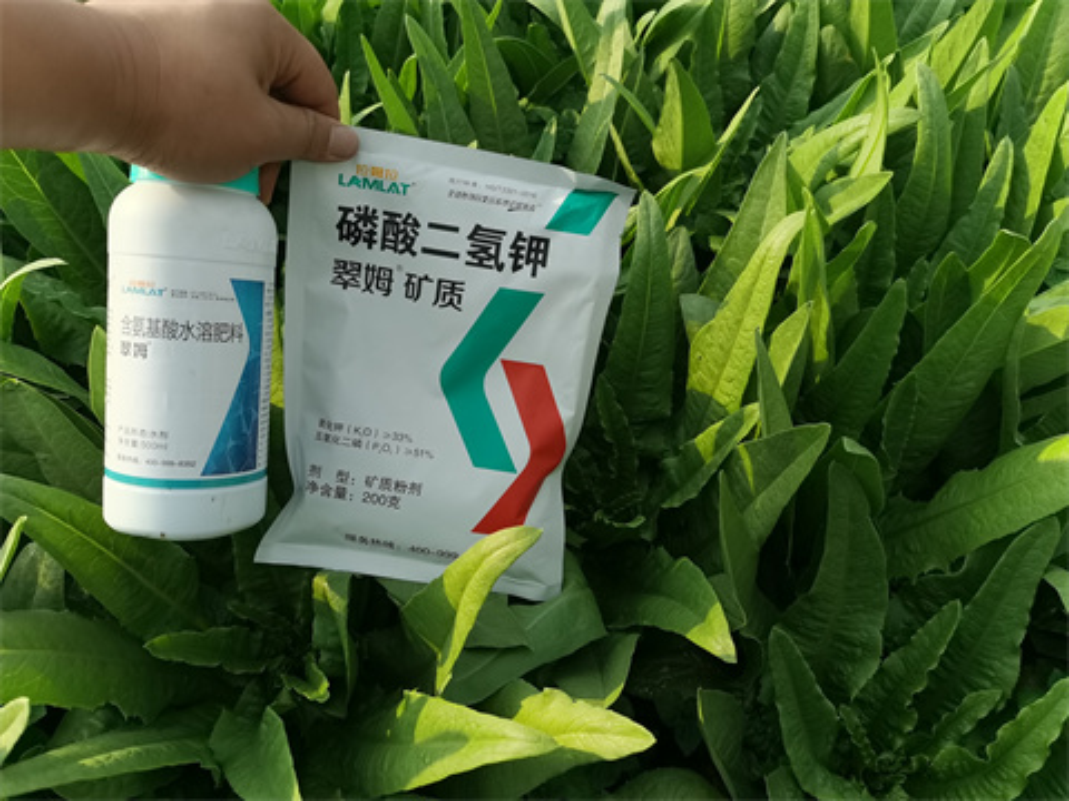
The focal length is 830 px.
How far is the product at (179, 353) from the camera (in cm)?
38.0
